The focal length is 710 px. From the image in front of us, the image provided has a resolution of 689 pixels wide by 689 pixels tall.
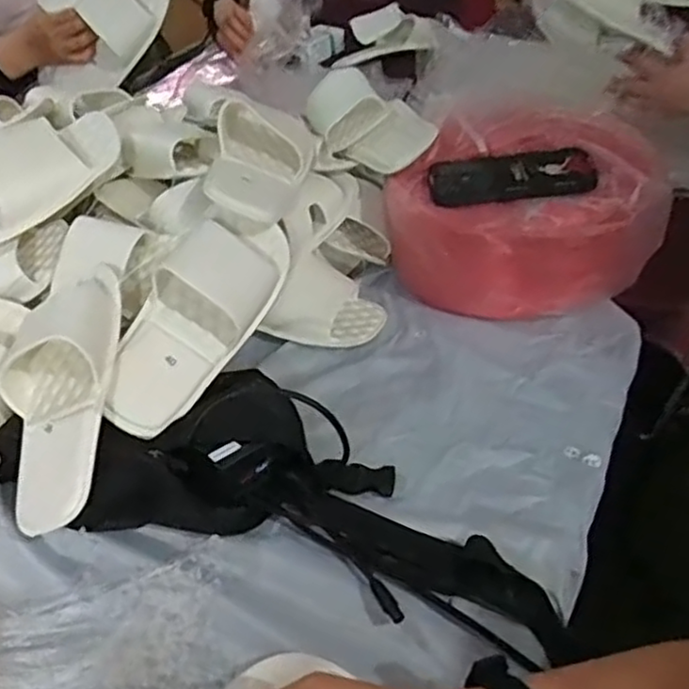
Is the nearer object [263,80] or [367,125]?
[367,125]

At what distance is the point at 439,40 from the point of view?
3.856 ft

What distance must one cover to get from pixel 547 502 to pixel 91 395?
37.6 cm

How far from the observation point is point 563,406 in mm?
643

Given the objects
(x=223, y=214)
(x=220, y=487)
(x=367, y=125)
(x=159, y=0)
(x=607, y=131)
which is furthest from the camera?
(x=159, y=0)

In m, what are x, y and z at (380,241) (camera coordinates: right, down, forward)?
(0.043, -0.123, 0.841)

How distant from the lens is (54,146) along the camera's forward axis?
698 millimetres

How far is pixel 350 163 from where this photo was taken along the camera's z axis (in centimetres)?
83.5

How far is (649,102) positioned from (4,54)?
962 millimetres

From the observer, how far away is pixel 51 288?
676 mm

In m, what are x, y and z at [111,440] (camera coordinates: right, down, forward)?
(-0.187, 0.078, 0.567)

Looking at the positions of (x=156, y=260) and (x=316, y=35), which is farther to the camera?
(x=316, y=35)

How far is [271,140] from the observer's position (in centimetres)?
79.1

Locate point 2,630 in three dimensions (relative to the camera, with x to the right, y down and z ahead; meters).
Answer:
(-0.244, 0.203, 0.502)

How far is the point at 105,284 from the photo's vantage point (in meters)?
0.626

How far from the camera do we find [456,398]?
66.2 cm

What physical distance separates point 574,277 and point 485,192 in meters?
0.123

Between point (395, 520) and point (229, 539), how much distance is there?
0.131m

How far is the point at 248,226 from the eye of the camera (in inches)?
25.92

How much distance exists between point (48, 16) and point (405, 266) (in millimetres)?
691

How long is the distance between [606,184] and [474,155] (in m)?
0.152

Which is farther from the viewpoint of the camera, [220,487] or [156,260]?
[156,260]

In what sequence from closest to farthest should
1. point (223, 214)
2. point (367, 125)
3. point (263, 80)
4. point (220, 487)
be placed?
1. point (220, 487)
2. point (223, 214)
3. point (367, 125)
4. point (263, 80)
